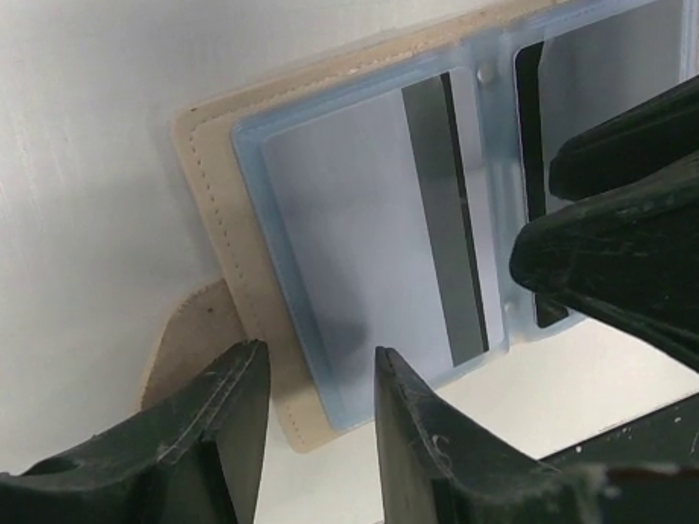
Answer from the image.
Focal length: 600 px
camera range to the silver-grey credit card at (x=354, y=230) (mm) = 151
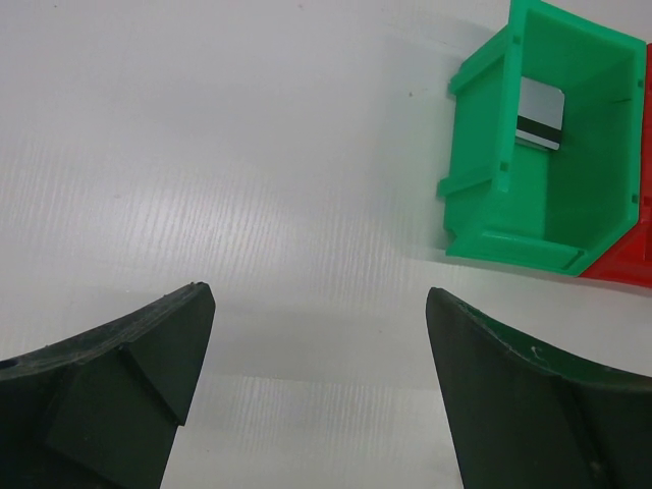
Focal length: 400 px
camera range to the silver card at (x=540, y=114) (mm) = 338
